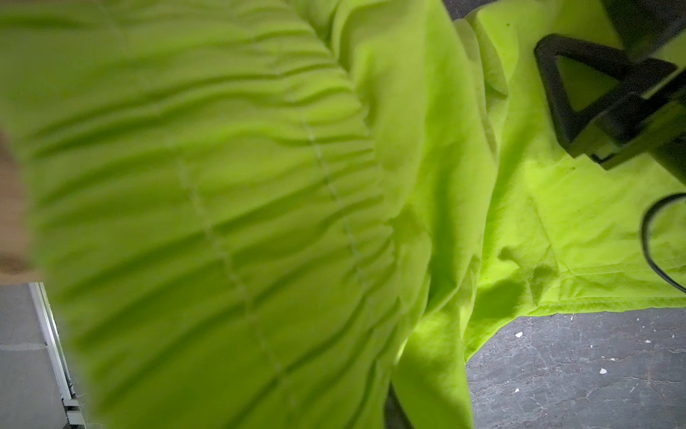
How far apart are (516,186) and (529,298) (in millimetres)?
100

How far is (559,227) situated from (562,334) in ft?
0.448

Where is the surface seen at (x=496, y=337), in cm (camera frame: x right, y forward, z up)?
(17.3, 27.2, -14.1)

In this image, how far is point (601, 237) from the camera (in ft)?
0.717

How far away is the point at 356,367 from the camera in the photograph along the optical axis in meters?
0.072

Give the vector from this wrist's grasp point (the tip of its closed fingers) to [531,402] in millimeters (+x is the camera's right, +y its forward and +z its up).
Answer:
(229, 196, -173)

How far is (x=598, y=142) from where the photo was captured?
5.66 inches

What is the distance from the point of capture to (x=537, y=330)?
0.885 feet

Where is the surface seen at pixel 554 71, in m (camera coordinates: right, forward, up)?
(0.151, 0.171, 0.088)

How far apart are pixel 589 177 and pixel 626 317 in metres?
0.184

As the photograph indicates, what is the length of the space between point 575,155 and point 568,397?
29.8 centimetres

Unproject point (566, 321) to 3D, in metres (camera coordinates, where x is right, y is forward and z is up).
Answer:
(0.248, 0.266, -0.122)

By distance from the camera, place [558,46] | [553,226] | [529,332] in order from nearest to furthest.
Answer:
[558,46] < [553,226] < [529,332]

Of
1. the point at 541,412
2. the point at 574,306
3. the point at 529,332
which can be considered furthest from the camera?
the point at 541,412

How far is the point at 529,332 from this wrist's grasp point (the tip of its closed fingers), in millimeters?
288

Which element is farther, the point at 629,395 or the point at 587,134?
the point at 629,395

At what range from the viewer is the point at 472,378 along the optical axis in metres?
0.284

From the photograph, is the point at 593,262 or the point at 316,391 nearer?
the point at 316,391

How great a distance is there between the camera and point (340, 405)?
82 mm

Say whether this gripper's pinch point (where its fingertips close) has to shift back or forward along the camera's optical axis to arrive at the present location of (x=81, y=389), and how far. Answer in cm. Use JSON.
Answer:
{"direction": "back", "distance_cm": 2.9}

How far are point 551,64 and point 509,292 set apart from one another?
0.178m

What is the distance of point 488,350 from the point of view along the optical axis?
10.85 inches

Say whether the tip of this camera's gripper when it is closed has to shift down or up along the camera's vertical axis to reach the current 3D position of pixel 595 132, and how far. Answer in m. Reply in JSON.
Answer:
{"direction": "up", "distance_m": 0.090}

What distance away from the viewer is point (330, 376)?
6.9cm

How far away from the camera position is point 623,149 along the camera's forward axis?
0.131 m

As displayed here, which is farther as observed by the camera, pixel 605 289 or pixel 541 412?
pixel 541 412
